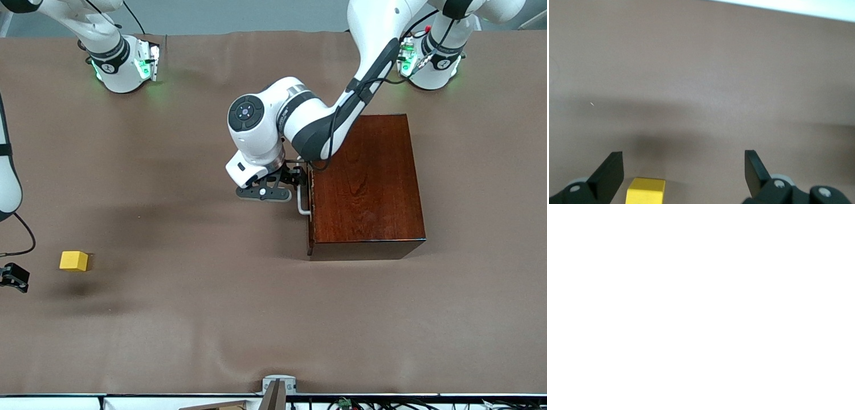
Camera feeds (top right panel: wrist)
Query: What's the depth to the block @ (646, 191)?
(A) 22 inches (B) 11 inches
Result: (B)
Query: If you want to line up with the block @ (646, 191), is it a left or a right move?
(A) right (B) left
Result: (B)
Query: How far above or below the gripper's pointing line is the block @ (646, 191) in the wrist camera image?
(A) 4 inches down (B) 4 inches up
Result: (A)
